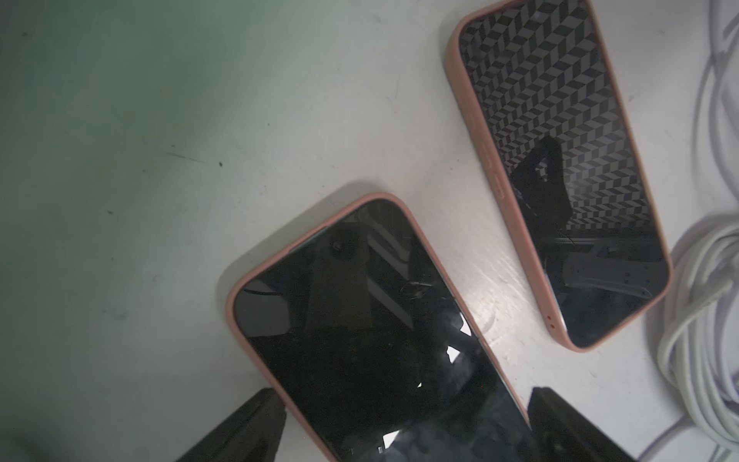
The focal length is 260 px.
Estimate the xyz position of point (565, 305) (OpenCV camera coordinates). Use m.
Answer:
(0.089, 0.030, 0.126)

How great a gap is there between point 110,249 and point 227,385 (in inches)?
2.42

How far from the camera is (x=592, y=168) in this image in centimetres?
12.7

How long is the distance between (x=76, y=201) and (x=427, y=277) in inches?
5.09

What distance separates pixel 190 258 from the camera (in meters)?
0.096

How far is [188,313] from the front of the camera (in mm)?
96

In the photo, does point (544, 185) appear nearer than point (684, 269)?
Yes

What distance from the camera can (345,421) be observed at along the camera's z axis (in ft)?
0.347

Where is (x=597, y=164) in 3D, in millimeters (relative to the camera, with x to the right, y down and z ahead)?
(105, -35, 127)

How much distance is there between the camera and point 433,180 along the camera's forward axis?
0.115m

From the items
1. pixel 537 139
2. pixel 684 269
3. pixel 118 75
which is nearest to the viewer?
pixel 118 75

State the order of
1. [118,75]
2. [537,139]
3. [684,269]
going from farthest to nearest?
[684,269] > [537,139] > [118,75]

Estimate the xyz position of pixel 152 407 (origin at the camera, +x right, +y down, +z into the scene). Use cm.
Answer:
(-8.4, 5.7, 9.4)

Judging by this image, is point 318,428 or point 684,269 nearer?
point 318,428

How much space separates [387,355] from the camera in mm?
109

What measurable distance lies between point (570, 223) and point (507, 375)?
7.5 centimetres

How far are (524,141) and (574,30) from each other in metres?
0.057

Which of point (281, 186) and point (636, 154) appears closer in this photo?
point (281, 186)

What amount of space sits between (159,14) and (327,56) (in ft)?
0.195

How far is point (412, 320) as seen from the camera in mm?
111

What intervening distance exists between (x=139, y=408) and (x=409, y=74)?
160 mm

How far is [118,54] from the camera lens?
0.296 ft

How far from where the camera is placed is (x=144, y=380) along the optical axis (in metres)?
0.093
